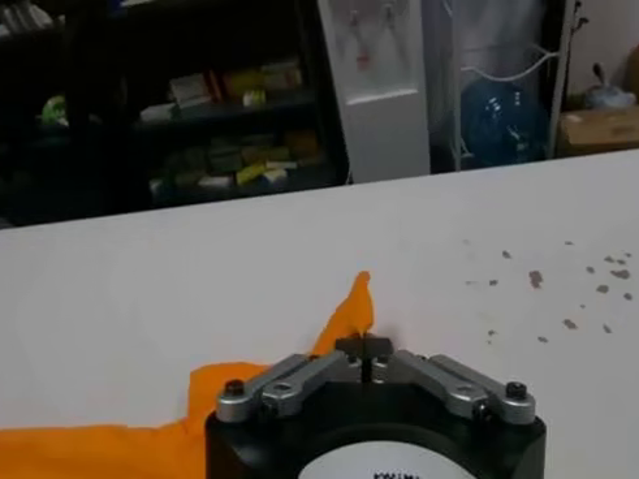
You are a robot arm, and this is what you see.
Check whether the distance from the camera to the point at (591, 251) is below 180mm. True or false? false
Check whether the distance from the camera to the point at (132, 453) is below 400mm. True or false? true
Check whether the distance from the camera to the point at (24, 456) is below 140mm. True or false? false
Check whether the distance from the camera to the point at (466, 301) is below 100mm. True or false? false
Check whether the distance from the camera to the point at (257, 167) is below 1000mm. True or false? false
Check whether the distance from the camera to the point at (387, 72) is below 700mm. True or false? false
